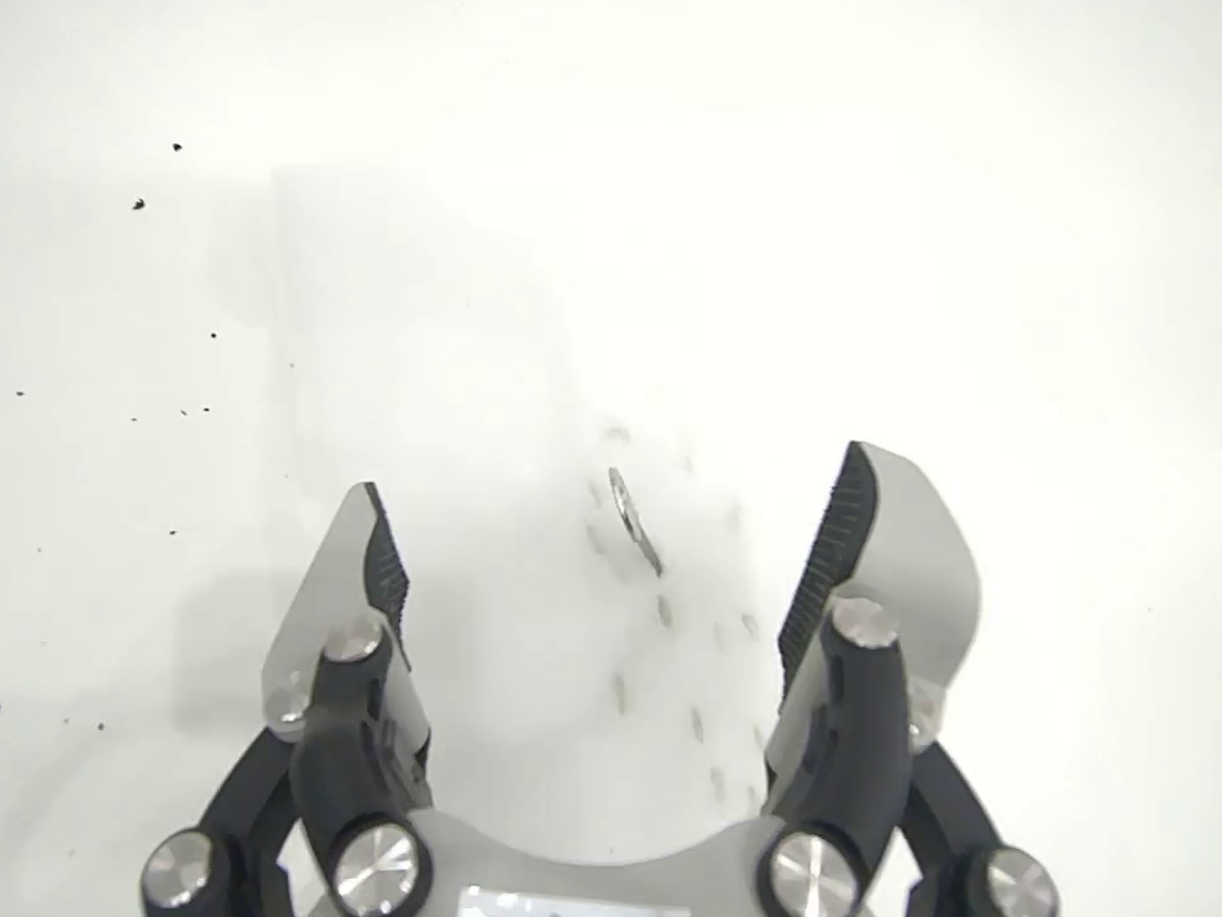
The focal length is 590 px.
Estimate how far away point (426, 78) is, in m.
0.18
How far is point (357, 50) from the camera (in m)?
0.18
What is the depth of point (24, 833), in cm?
12.5
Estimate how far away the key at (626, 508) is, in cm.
15.6
